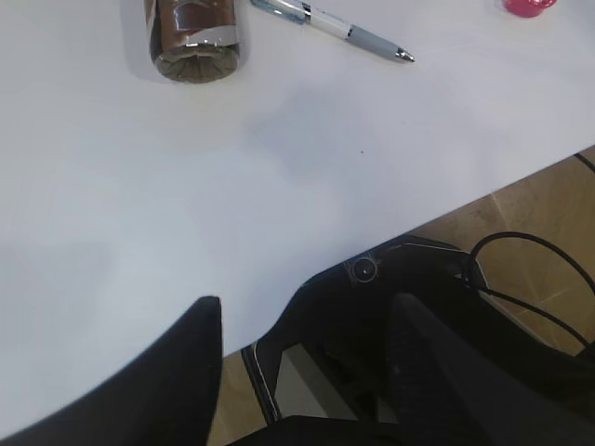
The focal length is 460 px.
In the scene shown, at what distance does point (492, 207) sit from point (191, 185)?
3.518 feet

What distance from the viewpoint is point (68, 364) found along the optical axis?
30.4 cm

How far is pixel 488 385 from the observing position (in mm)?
77

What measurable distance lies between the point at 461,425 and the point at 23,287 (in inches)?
12.22

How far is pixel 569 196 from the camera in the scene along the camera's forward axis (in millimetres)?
1259

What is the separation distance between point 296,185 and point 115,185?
0.127m

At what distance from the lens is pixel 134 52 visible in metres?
0.328

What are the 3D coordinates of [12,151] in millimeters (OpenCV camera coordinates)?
(-191, -37, 309)

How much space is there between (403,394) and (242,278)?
0.757 feet

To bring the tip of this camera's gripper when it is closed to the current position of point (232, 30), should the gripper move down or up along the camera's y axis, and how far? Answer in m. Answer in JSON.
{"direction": "up", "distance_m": 0.146}

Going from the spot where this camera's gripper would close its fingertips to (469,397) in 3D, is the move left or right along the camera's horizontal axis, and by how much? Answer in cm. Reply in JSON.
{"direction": "right", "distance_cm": 2.5}

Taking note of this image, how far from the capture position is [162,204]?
0.323 meters

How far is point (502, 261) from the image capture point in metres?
1.200

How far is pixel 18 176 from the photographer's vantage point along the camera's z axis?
309 mm

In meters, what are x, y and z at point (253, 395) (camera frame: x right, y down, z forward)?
(-0.107, 0.449, 1.097)

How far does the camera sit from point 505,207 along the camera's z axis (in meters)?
1.227

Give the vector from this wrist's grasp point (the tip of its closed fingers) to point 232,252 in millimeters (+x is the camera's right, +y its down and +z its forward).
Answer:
(-49, 0, 208)

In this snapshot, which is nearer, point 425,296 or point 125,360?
point 125,360

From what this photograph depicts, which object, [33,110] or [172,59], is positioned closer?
[172,59]

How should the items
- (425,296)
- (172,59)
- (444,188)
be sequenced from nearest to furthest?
(172,59) < (444,188) < (425,296)

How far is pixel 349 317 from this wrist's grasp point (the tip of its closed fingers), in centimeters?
71.3

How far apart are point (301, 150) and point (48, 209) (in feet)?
0.588

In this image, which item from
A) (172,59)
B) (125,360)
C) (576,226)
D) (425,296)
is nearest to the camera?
(172,59)

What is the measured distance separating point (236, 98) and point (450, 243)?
98.5 cm

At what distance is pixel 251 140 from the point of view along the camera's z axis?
33.7 centimetres

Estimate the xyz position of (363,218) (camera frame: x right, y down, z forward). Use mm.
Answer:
(50, 9, 347)
